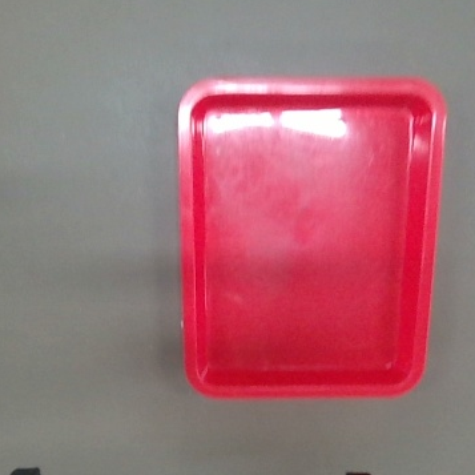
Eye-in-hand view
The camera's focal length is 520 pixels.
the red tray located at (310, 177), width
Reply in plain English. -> Best guess: 262 millimetres.
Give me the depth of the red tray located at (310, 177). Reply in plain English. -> The depth is 545 millimetres.
